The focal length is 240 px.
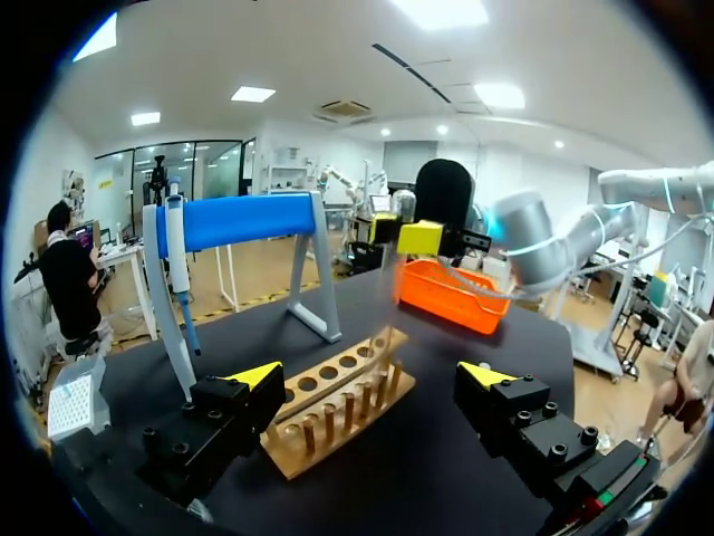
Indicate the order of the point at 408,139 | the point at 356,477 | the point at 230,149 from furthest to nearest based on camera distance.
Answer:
1. the point at 408,139
2. the point at 230,149
3. the point at 356,477

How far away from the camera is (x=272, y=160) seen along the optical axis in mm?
3982

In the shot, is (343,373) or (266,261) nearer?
(343,373)

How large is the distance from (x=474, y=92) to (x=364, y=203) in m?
2.25

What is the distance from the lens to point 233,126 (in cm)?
388.9

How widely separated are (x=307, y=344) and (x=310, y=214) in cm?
23.8

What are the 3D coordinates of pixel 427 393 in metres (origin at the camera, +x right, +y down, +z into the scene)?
(0.093, 0.180, 0.337)

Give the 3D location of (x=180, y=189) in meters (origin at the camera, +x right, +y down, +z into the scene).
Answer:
(-4.204, -2.018, 3.742)

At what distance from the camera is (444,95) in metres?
2.49

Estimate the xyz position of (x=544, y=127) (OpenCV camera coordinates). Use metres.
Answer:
(2.635, -2.275, 2.241)

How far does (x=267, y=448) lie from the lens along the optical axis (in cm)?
20.5

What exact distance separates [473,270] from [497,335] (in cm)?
336.8

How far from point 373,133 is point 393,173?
1.35 m

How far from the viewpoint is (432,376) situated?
14.74 inches

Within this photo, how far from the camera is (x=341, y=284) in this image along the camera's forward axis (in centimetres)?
70.4

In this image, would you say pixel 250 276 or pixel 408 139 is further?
pixel 408 139

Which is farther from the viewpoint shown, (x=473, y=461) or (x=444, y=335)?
(x=444, y=335)

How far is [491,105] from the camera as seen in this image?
2.42 metres

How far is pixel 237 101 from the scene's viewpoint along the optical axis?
2.60 m

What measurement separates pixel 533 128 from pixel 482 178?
6.559 ft

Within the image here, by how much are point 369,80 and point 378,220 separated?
3352mm

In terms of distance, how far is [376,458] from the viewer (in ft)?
0.75

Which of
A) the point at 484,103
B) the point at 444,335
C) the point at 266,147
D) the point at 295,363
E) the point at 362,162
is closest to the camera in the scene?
the point at 295,363
